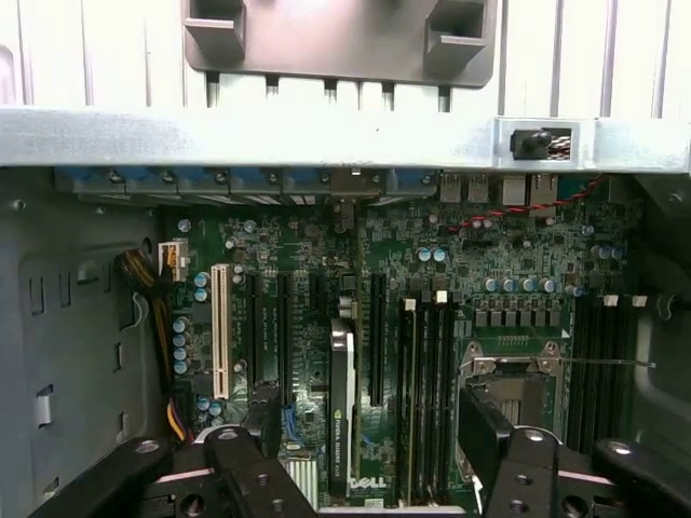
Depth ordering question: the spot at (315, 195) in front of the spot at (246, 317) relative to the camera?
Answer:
yep
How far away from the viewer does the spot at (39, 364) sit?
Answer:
~0.159 m
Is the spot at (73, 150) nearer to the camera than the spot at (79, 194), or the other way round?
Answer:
the spot at (73, 150)
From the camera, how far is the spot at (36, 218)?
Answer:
~0.156 m
